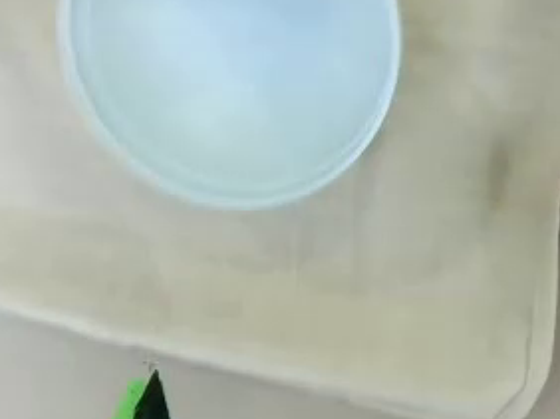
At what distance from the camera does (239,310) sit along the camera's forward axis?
0.326 metres

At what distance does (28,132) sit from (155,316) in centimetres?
10.5

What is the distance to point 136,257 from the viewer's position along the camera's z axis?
33.9 centimetres

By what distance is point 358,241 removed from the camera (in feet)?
0.987

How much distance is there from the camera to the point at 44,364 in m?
0.400

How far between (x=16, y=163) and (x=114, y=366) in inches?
4.81

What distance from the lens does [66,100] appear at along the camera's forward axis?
0.313m

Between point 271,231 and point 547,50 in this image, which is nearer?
point 547,50

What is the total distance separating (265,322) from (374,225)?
0.069 metres

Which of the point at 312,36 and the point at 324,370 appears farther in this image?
the point at 324,370

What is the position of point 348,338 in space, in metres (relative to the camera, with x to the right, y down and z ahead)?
(0.030, 0.057, 0.312)

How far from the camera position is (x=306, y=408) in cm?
35.7

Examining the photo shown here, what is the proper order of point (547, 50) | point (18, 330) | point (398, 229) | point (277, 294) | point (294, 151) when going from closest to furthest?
1. point (547, 50)
2. point (294, 151)
3. point (398, 229)
4. point (277, 294)
5. point (18, 330)

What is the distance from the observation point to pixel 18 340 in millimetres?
398

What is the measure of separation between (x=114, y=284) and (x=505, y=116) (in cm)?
19.7

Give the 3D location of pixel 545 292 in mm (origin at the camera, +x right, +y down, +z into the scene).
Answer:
(101, 33, 263)

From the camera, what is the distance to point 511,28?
0.246 m

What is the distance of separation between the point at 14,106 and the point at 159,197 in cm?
8.3

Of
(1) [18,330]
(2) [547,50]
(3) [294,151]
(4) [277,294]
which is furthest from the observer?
(1) [18,330]

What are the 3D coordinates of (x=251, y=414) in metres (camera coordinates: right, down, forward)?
(-0.016, 0.107, 0.369)

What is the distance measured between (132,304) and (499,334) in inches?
6.62

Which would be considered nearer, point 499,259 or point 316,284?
point 499,259

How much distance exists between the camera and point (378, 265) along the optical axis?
0.995 ft
